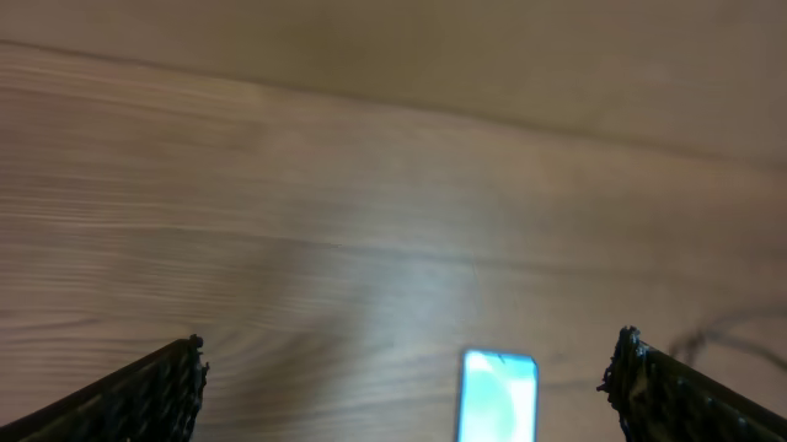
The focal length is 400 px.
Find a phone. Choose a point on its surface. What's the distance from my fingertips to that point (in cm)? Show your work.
Where the fingertips would meet: at (390, 363), depth ≈ 9.5 cm
Phone: at (498, 384), depth ≈ 38.6 cm
Ahead = object depth − fingertip depth = 38.6 − 9.5 = 29.1 cm
Right of the fingertips ≈ 10.2 cm
Down from the fingertips ≈ 12.5 cm
Total distance = √(ahead² + right² + down²) = √(29.1² + 10.2² + 12.5²) = 33.3 cm
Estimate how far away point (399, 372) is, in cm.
38.1
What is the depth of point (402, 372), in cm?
38.2
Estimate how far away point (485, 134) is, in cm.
45.6
